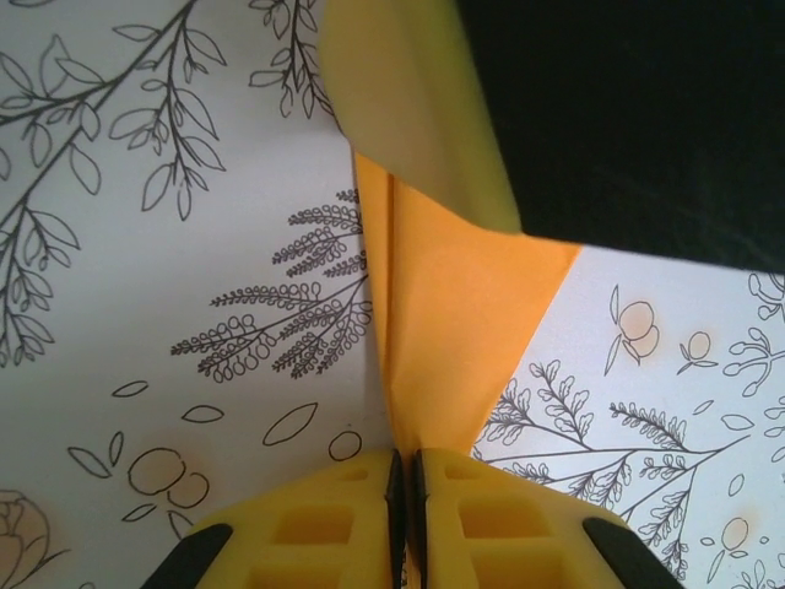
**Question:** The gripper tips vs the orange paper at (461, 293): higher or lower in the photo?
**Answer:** lower

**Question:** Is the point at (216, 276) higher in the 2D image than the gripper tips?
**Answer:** yes

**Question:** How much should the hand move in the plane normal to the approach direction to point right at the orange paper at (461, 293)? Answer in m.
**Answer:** 0.011 m right; 0.032 m up

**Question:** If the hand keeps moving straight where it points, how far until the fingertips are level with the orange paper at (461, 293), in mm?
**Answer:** 13 mm

